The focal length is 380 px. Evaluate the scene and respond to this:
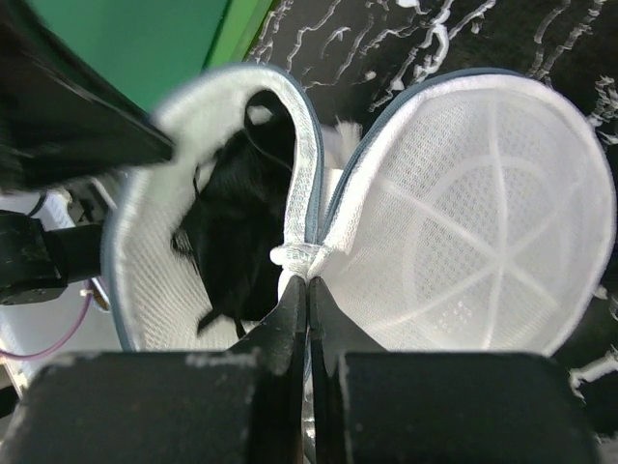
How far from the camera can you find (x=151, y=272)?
22.4 cm

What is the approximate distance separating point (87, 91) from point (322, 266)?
0.14 m

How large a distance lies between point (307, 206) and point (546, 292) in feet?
0.49

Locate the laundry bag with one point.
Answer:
(482, 232)

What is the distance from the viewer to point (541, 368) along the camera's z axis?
3.3cm

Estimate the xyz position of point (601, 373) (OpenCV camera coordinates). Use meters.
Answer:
(0.162, 0.077, 0.210)

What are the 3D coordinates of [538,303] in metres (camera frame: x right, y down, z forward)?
(0.126, 0.037, 0.210)

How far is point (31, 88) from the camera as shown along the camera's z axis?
6.31 inches

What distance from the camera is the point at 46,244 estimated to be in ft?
1.25

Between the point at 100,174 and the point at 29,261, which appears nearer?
the point at 100,174

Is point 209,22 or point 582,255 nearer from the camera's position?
point 582,255

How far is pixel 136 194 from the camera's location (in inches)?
8.51

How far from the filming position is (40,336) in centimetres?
63.9

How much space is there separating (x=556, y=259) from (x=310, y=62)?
0.21m

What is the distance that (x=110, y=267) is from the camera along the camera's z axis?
0.692ft

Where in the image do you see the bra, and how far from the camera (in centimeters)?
[226, 232], 23.9 centimeters

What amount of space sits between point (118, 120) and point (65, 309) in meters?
0.50

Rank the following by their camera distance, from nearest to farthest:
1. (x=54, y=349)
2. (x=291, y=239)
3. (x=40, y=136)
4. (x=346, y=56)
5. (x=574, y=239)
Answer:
1. (x=291, y=239)
2. (x=40, y=136)
3. (x=574, y=239)
4. (x=346, y=56)
5. (x=54, y=349)

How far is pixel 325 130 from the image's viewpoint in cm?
28.0
